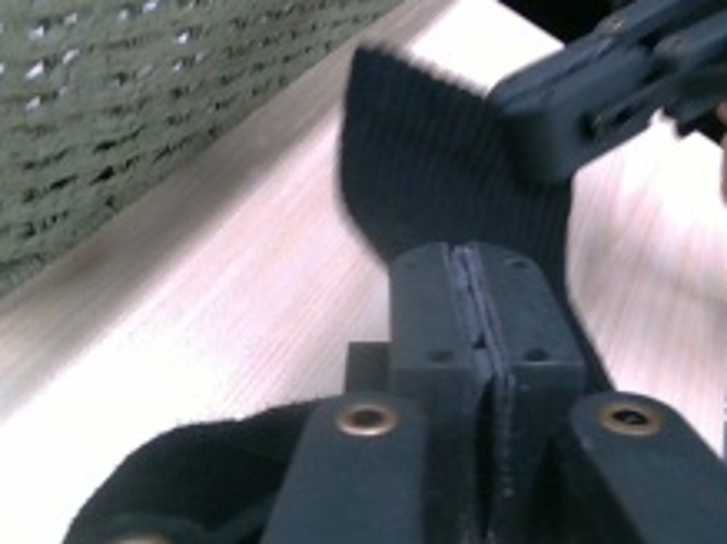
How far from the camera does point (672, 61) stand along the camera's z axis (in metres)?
0.174

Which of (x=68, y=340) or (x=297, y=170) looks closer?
(x=68, y=340)

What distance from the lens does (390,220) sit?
17.5cm

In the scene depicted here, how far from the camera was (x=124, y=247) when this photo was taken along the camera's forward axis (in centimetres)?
22.6

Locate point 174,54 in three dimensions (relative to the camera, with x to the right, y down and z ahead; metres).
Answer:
(-0.054, -0.062, 0.207)

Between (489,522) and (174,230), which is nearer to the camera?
(489,522)

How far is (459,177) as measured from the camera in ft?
0.585

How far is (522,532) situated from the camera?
79 mm

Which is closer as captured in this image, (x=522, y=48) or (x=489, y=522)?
(x=489, y=522)

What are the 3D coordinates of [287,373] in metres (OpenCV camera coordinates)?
(-0.023, 0.031, 0.220)

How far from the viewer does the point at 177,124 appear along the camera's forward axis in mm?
234

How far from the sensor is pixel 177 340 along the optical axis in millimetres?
213

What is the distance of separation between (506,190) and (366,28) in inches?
8.60

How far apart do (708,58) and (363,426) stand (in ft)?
0.501

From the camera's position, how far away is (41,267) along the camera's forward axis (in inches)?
8.21

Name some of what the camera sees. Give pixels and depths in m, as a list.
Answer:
- sock (416,160): 0.175 m

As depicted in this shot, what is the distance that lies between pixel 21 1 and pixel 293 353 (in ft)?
0.405

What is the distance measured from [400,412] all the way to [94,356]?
152 mm
